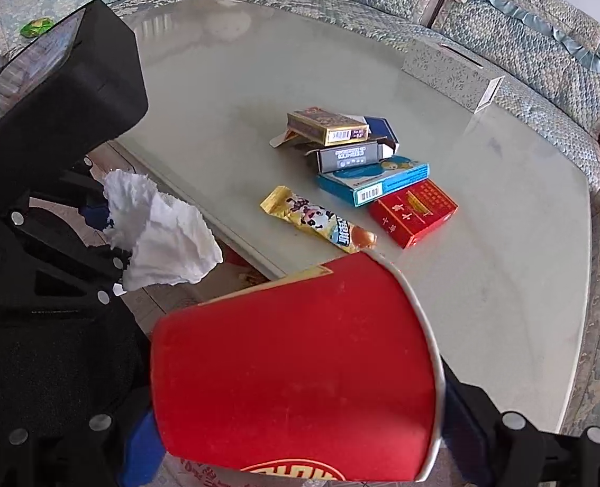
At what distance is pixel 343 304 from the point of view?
9.8 cm

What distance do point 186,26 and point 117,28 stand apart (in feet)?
2.707

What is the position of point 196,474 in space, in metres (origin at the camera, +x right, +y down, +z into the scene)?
(-0.164, 0.350, 0.390)

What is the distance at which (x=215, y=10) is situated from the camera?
789 millimetres

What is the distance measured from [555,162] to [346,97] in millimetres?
472

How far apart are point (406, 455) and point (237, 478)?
1.715ft

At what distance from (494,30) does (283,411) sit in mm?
1617

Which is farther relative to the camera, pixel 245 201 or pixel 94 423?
pixel 245 201

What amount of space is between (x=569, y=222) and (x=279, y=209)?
0.483 metres

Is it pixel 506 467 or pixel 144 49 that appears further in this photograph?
pixel 144 49

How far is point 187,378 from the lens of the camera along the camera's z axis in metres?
0.079

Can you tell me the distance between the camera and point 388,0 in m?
1.219

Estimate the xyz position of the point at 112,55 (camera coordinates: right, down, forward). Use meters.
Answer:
(-0.051, -0.052, 0.067)

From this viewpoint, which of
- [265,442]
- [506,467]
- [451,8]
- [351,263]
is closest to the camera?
[506,467]

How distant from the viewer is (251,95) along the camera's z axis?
18.17 inches

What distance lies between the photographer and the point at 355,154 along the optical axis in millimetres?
334

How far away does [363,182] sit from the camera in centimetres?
30.9

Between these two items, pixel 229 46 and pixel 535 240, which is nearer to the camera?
pixel 535 240

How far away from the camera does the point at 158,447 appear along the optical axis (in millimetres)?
76

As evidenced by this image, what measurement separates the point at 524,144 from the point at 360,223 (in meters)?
0.481

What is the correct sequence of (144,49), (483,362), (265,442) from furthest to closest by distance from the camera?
(144,49), (483,362), (265,442)

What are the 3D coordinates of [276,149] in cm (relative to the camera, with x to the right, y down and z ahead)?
(-2.8, -11.5, 38.7)

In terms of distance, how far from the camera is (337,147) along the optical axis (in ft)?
1.065
